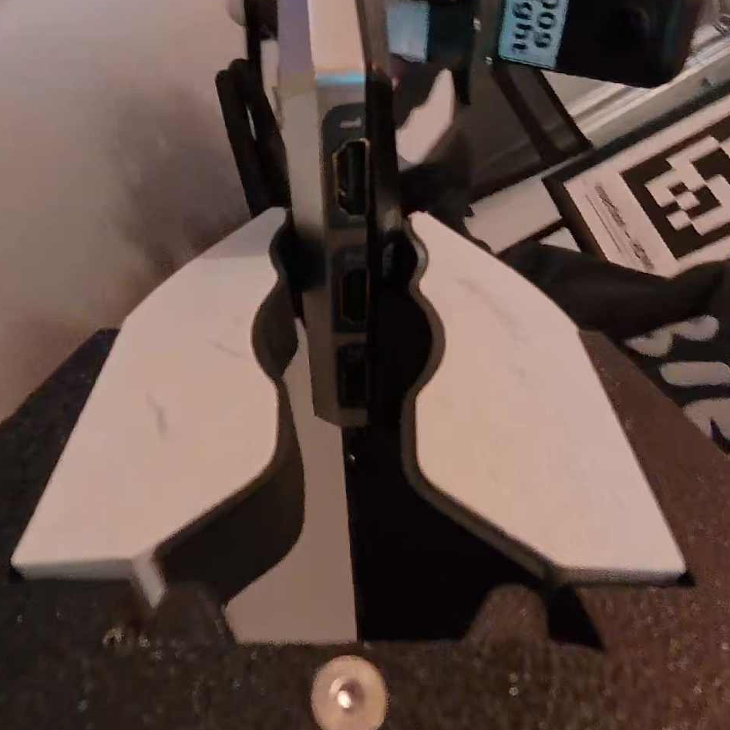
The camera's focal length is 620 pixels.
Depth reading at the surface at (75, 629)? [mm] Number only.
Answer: 61
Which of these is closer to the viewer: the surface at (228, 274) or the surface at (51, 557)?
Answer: surface at (51, 557)
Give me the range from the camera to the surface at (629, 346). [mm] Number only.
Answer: 407
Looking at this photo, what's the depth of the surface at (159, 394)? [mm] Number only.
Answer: 83
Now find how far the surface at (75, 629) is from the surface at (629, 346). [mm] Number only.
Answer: 400
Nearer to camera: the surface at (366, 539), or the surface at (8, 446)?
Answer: surface at (8, 446)
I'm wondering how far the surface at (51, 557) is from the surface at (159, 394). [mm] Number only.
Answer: 23
